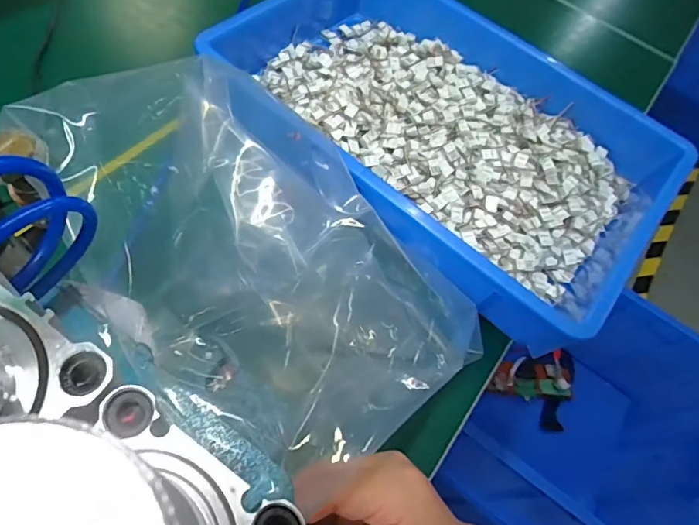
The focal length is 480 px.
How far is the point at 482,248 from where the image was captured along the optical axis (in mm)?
467

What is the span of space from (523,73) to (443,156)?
0.154 metres

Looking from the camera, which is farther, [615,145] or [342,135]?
[615,145]

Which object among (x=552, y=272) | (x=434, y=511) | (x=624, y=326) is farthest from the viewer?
(x=624, y=326)

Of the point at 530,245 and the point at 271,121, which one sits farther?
the point at 530,245

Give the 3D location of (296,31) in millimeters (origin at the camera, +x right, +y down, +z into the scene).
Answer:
(-66, -280, 567)

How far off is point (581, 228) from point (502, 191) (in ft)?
0.292

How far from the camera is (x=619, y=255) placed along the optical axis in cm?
48.7

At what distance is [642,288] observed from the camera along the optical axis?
164.5 cm

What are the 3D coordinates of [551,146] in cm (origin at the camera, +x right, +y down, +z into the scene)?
(21.1, -12.4, 53.2)

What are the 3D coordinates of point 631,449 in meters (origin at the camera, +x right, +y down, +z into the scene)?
(0.585, 0.391, 1.095)

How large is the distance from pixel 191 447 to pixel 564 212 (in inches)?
19.33

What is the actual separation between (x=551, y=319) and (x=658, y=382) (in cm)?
78.0

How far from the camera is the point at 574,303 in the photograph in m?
0.479

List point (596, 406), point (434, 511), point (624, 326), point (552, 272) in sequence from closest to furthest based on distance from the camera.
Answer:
point (434, 511), point (552, 272), point (624, 326), point (596, 406)

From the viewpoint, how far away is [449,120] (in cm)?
52.7

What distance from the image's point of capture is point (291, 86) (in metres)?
0.522

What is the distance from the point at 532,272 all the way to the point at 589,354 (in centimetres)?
68.9

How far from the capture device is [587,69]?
93.2 cm

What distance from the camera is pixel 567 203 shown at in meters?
0.520

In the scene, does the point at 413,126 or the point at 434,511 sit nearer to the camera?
the point at 434,511

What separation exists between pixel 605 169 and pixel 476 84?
0.166m

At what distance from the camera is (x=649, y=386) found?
40.14 inches
